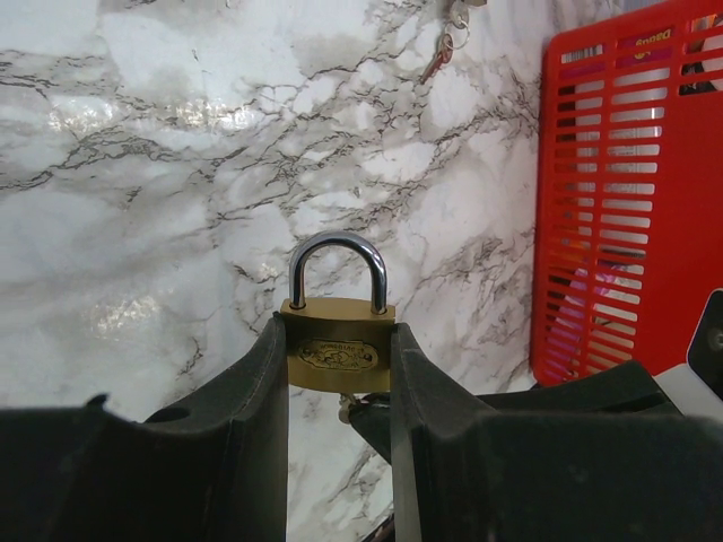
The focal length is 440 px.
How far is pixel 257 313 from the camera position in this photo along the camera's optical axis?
9.47 inches

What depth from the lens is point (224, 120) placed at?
0.207m

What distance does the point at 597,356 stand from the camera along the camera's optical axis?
1.514 feet

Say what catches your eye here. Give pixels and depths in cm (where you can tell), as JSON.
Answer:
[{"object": "steel shackle", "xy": [337, 243]}, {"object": "brass padlock", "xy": [337, 356], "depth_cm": 11.0}]

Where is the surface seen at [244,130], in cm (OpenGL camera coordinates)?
(-5.9, 7.1, -21.6)

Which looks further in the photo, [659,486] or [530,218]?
[530,218]

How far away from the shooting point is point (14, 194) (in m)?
0.156

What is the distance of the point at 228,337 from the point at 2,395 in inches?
3.68

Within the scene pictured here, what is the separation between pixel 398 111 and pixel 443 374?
232 millimetres

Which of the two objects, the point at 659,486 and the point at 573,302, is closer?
the point at 659,486

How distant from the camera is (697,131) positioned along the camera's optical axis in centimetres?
34.3

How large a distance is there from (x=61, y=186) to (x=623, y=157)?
416 mm

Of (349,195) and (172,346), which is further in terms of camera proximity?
(349,195)

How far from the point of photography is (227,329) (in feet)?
0.751

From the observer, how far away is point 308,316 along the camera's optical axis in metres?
0.137

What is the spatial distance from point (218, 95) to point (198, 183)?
42 millimetres

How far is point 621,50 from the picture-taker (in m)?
0.368

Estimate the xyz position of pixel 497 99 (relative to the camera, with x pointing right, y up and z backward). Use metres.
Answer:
(0.114, 0.152, -0.379)
